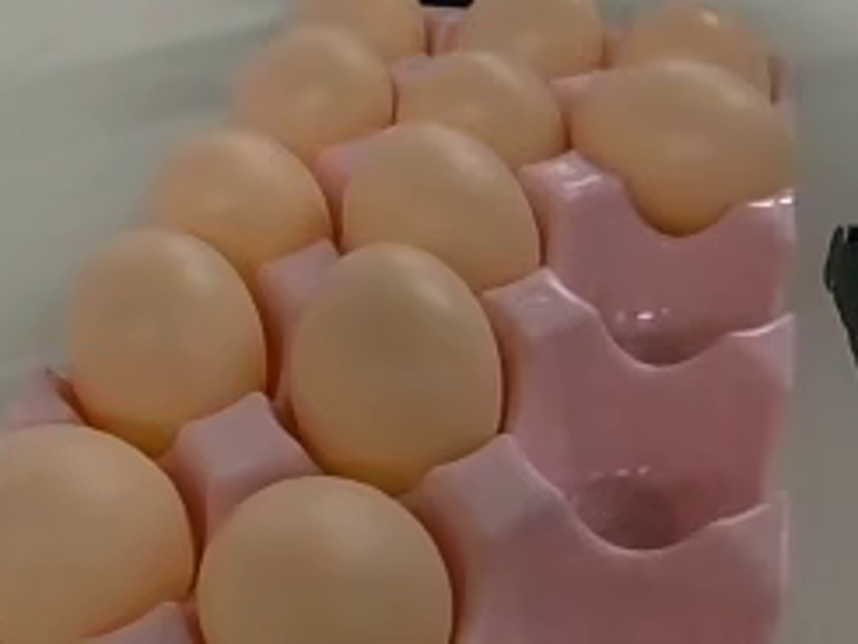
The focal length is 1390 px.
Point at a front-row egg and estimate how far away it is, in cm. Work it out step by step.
Location: (390, 362)
Edges: (331, 271), (444, 461)
Span in pixels = √((444 - 331)² + (461 - 271)²) = 221 px
Physical span ≈ 3.9 cm
Depth = focal length × physical span / span in pixels = 1390 × 3.9 / 221 = 24.5 cm
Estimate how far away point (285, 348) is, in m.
0.261
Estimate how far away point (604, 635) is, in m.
0.208
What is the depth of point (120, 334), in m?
0.250
